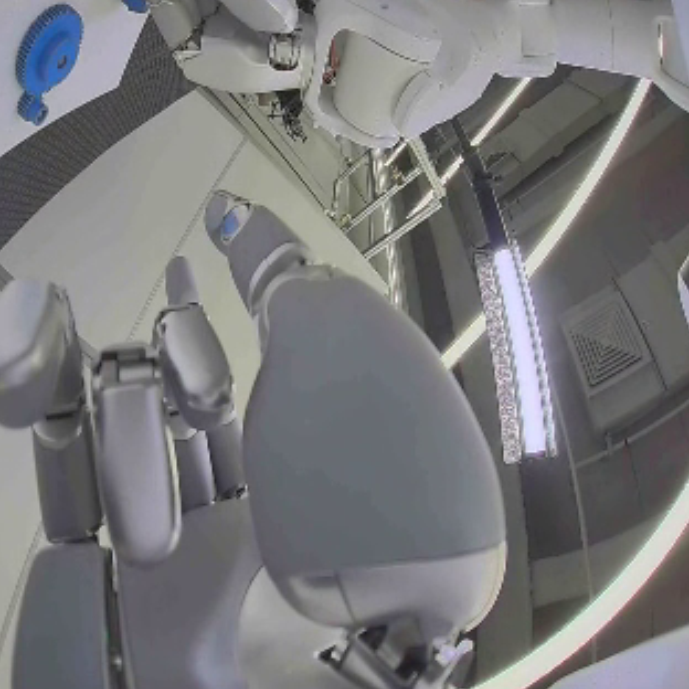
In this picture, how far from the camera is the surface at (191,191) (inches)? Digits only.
41.8

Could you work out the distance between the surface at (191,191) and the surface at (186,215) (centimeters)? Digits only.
9.3

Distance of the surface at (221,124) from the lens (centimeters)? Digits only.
115.2

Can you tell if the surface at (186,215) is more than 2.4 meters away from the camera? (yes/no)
no

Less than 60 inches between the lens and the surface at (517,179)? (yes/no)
no

